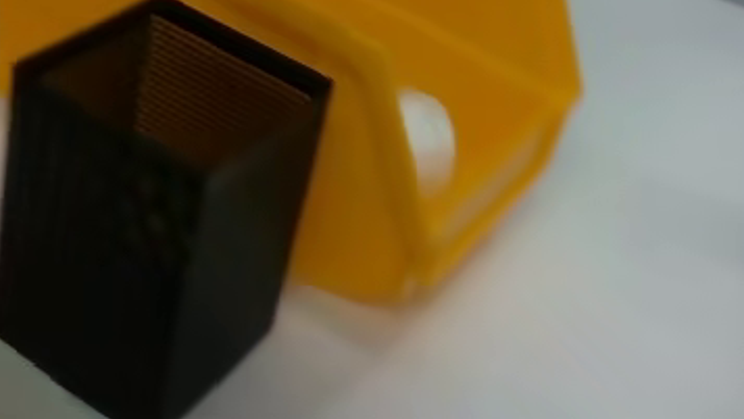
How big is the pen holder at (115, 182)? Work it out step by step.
Real size ≈ 13.2 cm
Edge pixels: (93, 406), (190, 9)
Size in the image = √((190 - 93)² + (406 - 9)²) = 409 px
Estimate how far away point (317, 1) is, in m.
0.560
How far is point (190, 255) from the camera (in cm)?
36.2
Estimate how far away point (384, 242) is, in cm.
44.0
